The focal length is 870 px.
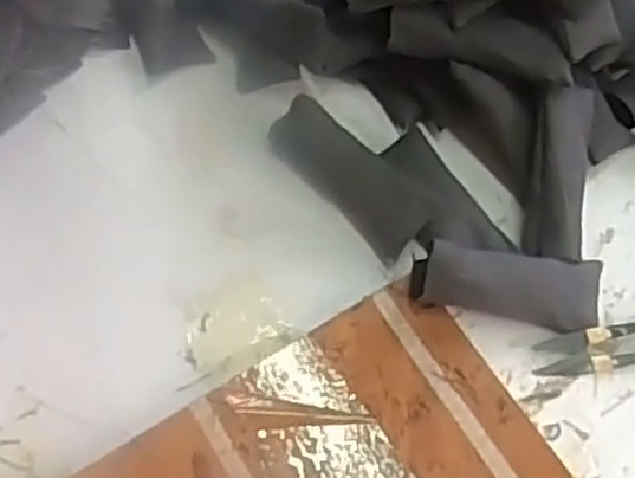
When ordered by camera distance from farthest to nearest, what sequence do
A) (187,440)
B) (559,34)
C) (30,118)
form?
(30,118) > (559,34) > (187,440)

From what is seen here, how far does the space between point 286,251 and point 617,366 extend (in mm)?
190

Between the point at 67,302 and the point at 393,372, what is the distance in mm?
178

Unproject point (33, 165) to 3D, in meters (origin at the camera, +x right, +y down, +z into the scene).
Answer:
(-0.164, -0.043, 0.505)

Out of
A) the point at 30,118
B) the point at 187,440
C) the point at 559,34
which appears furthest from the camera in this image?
the point at 30,118

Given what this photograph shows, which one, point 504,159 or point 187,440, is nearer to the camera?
point 187,440

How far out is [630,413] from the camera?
17.80 inches

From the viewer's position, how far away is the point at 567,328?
0.463 metres

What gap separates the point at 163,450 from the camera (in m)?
0.423

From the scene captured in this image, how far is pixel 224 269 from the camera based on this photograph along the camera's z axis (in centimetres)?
48.0

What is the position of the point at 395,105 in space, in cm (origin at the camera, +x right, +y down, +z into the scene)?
(4.8, -8.2, 52.9)

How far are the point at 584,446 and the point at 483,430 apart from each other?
5.5 centimetres

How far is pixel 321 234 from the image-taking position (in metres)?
0.494

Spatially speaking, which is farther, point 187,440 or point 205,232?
point 205,232

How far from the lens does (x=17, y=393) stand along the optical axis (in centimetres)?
44.9

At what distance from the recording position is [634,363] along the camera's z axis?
465 millimetres

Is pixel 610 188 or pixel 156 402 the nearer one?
pixel 156 402

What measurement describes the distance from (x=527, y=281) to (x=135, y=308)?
21.0 cm

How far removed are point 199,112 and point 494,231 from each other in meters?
0.191

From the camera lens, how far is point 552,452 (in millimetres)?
432

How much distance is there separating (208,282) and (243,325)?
3.2 cm

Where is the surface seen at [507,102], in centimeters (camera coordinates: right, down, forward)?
(10.9, -7.8, 48.7)

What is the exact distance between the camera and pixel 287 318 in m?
0.473
